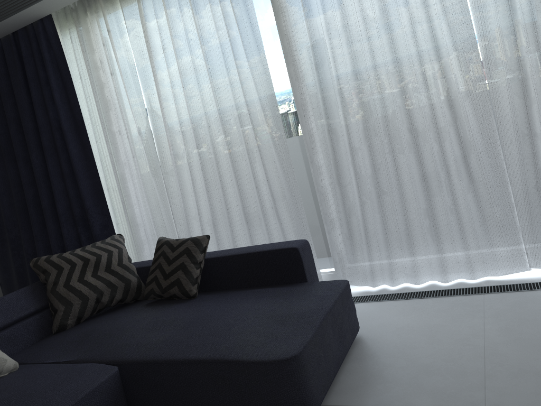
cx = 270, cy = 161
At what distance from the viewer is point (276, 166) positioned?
3328 mm

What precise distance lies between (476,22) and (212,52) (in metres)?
1.75

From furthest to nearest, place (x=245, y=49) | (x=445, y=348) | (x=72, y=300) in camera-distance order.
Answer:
(x=245, y=49) > (x=72, y=300) > (x=445, y=348)

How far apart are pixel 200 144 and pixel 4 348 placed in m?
1.76

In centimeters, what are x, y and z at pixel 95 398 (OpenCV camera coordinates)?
(-71, 97, 190)

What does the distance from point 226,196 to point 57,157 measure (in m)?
1.67

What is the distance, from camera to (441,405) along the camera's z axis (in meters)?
1.72

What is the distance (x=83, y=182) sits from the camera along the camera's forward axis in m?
3.96

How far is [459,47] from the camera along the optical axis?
2672 mm

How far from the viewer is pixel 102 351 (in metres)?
2.22

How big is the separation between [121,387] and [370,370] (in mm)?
1100

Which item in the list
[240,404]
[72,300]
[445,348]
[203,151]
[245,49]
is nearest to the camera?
[240,404]

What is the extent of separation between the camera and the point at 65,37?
3.94m

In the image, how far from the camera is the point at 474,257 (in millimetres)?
2789

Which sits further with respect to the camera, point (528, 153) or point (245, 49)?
point (245, 49)

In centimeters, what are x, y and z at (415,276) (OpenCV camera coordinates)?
(91, 72, 292)

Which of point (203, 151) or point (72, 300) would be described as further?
point (203, 151)

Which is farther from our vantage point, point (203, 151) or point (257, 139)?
point (203, 151)

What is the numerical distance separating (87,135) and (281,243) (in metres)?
2.09

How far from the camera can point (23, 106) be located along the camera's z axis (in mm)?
4097

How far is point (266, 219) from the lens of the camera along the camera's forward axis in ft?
11.1

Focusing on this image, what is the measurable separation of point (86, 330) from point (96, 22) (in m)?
2.44

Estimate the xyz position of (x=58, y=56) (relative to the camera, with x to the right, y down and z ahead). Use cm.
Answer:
(-178, -87, 391)
